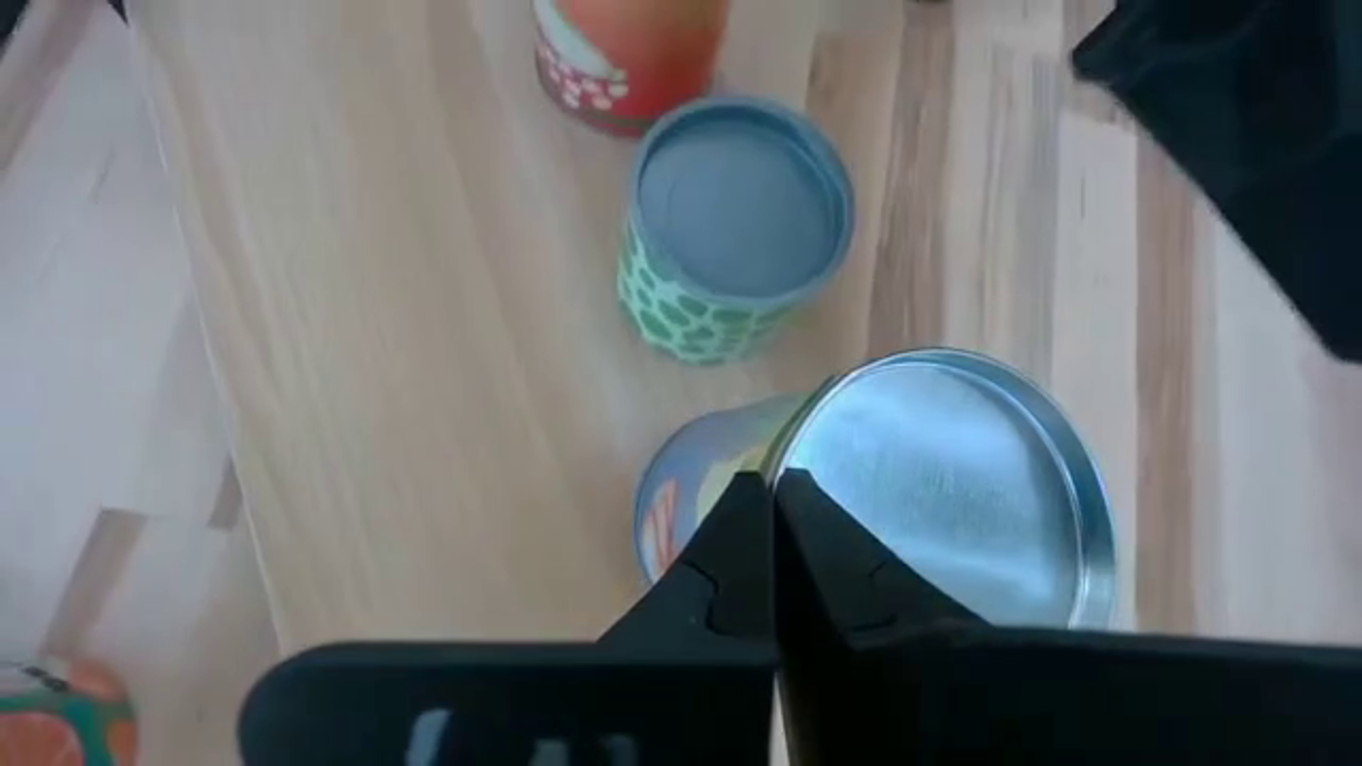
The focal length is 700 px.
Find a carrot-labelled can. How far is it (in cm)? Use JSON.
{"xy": [626, 54], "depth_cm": 19.8}
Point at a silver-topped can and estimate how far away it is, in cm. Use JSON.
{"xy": [933, 443], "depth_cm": 12.6}
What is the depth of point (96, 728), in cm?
20.0
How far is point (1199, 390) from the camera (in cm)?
29.7
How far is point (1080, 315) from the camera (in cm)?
29.5
